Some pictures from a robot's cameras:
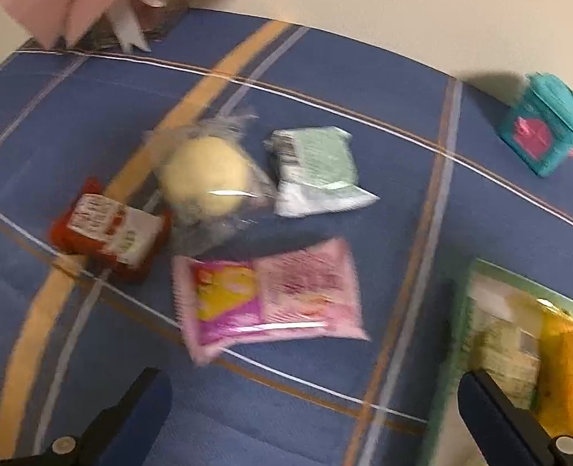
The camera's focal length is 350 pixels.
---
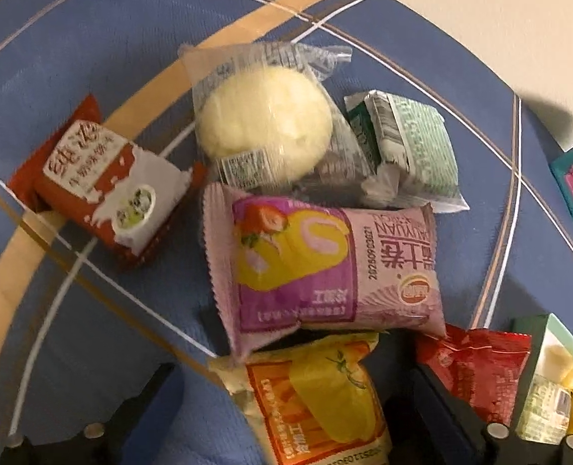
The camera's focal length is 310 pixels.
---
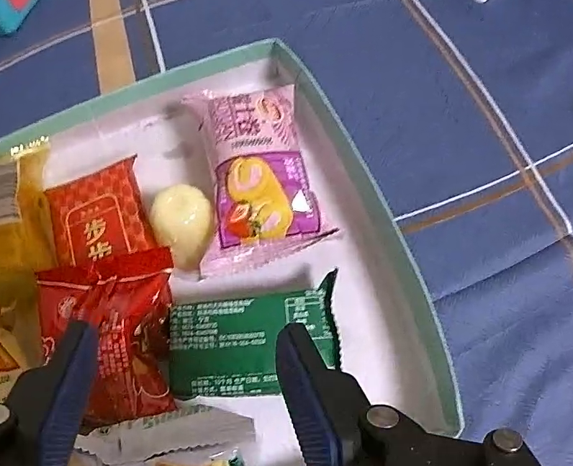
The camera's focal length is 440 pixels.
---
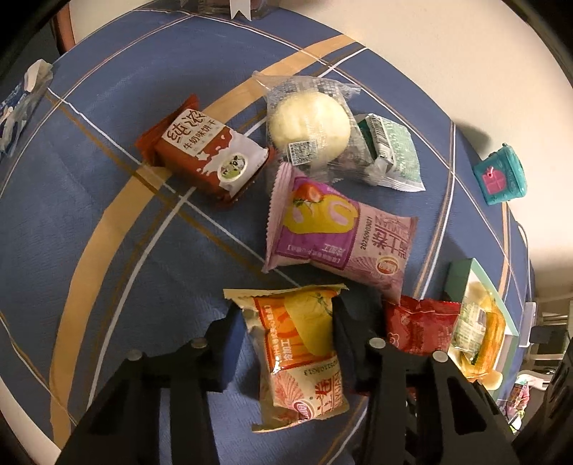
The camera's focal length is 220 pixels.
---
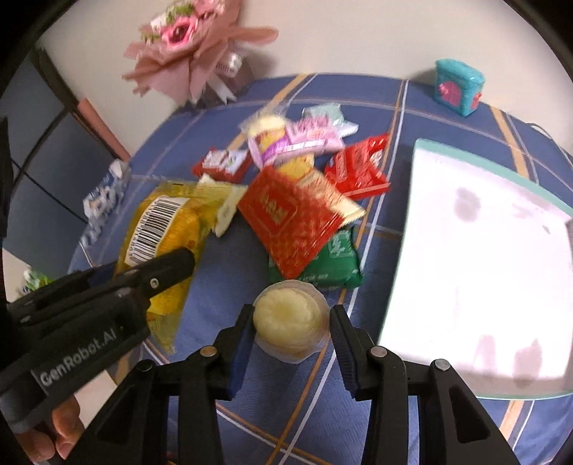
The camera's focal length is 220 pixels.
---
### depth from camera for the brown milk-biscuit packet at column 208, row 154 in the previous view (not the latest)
11.2 cm

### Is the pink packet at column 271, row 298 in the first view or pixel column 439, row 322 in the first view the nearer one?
the pink packet at column 271, row 298 in the first view

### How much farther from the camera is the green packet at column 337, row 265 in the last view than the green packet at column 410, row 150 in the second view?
2.2 cm

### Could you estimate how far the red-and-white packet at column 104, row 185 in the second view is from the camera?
10.3 cm

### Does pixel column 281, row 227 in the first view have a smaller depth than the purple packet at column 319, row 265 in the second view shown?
no

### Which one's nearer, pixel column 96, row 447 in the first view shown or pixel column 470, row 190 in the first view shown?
pixel column 96, row 447 in the first view shown

